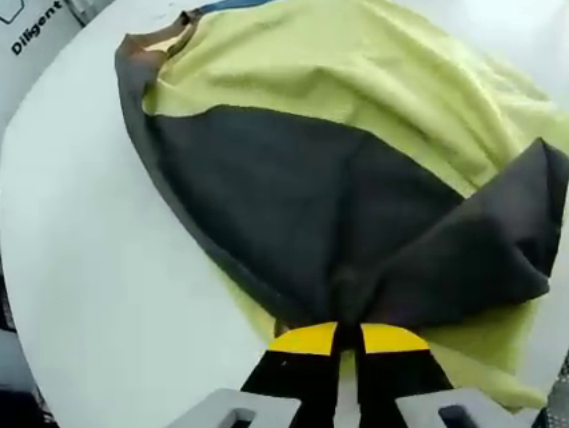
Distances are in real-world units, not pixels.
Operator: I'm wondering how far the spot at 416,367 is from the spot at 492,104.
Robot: Roughly 17.0 centimetres.
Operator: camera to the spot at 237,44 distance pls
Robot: Roughly 22.4 centimetres.
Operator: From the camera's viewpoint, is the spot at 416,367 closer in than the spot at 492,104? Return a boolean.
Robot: True
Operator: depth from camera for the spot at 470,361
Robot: Roughly 9.8 centimetres.
